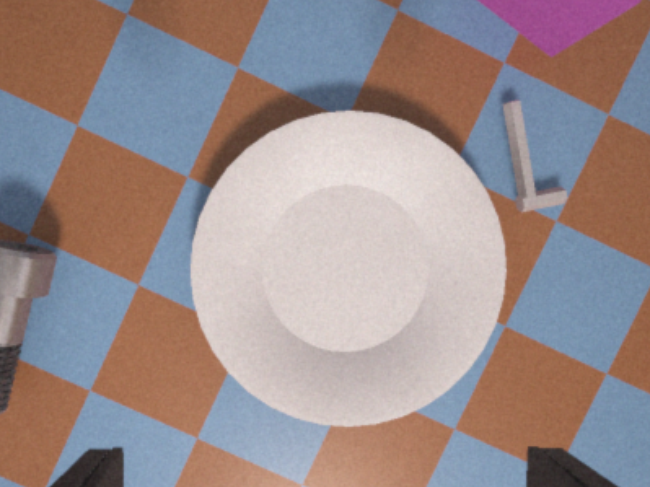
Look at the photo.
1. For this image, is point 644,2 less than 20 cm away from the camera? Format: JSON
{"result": false}
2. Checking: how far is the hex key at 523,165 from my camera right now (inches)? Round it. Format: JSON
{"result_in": 9}
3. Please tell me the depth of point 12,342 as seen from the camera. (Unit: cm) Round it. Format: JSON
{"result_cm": 20}
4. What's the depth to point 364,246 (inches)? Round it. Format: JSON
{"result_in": 9}
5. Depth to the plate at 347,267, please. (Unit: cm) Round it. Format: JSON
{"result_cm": 23}
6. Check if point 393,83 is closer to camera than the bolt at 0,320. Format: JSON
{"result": false}
